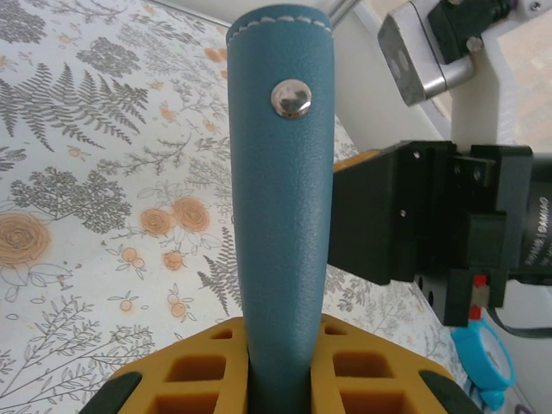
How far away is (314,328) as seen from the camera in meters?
0.06

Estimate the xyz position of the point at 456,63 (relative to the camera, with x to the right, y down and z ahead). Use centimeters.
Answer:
(7.4, -5.8, 13.6)

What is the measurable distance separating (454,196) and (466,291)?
3.7 centimetres

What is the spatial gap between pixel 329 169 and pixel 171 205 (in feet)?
0.96

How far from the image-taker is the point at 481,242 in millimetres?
117

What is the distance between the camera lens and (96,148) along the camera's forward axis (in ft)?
1.01

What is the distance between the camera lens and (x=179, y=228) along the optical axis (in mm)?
325

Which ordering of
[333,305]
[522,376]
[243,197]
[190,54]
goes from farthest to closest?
[522,376] → [190,54] → [333,305] → [243,197]

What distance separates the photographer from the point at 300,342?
0.200 ft

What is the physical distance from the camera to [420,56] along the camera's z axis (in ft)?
0.45

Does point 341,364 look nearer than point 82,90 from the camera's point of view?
Yes

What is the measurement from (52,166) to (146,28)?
0.881 ft

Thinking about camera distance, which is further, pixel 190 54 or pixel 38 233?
pixel 190 54

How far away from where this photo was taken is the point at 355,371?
0.07 metres

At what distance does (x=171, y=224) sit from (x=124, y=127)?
0.11 m

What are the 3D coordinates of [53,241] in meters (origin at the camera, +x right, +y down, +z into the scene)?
(-0.160, 0.025, 0.246)

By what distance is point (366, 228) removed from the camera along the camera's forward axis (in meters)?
0.15
